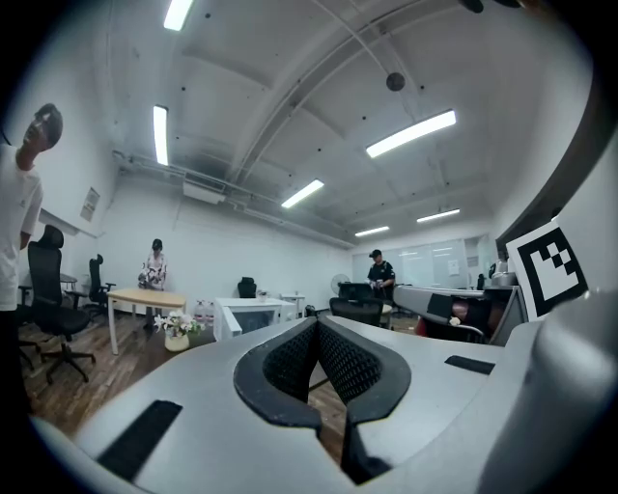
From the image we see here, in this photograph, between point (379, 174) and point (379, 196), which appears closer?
point (379, 174)

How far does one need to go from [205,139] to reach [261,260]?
3354mm

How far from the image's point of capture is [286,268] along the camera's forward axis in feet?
15.436

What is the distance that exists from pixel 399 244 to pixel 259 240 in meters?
5.202

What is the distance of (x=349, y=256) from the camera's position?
701.4 centimetres

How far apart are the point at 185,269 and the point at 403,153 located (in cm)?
574.5

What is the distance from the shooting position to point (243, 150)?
2462mm

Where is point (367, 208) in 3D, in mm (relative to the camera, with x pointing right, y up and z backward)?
(2138, 1460, -5283)

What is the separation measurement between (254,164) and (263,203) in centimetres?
155.3

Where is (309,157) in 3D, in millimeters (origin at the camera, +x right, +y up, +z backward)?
(-44, 2015, -2988)

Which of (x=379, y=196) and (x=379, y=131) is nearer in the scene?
(x=379, y=131)

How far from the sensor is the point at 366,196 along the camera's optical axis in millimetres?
4445

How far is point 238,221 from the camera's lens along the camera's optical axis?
3.921 m

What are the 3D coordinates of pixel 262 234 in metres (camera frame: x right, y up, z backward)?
(-1.515, 0.372, -4.353)

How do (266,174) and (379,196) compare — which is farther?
(379,196)

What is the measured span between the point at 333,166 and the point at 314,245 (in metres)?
3.096

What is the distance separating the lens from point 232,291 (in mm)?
3546

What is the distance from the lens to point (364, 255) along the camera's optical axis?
634.7cm

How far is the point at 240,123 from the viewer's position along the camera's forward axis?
196.2 centimetres

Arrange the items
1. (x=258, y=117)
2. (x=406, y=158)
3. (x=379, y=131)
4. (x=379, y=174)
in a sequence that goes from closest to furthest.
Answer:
(x=258, y=117) → (x=379, y=131) → (x=406, y=158) → (x=379, y=174)

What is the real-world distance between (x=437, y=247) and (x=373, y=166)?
379.0 centimetres

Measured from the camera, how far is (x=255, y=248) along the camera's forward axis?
4.152 metres

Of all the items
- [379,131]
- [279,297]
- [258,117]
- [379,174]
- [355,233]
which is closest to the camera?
[258,117]
